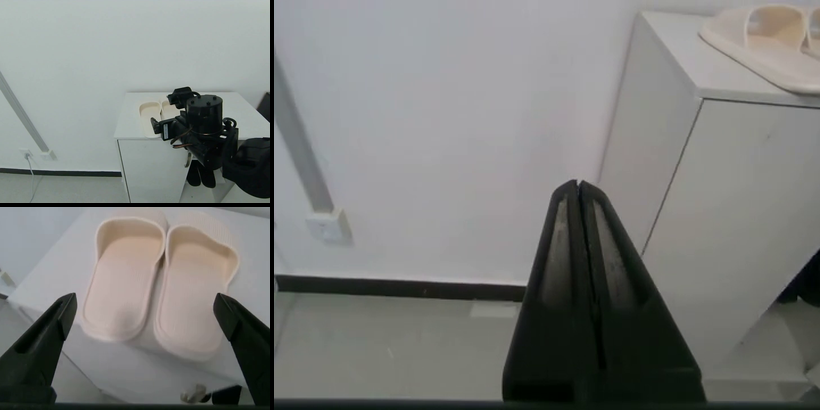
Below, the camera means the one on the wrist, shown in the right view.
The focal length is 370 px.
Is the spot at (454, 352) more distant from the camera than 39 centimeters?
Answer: yes
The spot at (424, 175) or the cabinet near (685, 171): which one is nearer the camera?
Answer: the cabinet near (685, 171)
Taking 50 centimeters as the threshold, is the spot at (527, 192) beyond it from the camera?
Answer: yes
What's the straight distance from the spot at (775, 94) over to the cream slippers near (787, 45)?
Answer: approx. 13.1 centimeters
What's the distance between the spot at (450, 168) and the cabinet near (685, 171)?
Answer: approx. 50.8 centimeters
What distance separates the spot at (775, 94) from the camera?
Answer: approx. 37.9 centimeters
